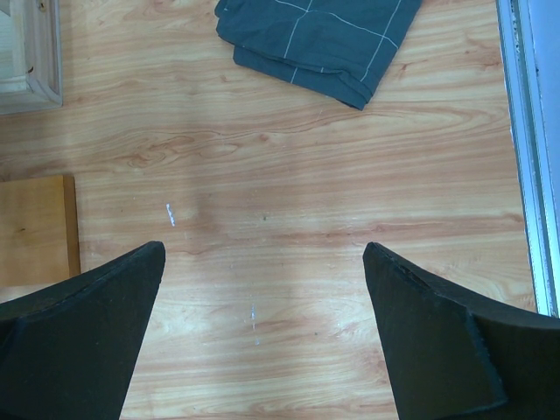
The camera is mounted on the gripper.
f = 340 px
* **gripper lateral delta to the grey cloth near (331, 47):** Right by 2.4 inches.
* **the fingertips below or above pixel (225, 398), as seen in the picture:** Above.
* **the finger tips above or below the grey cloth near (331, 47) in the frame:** Below.
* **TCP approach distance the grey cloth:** 10.4 inches.
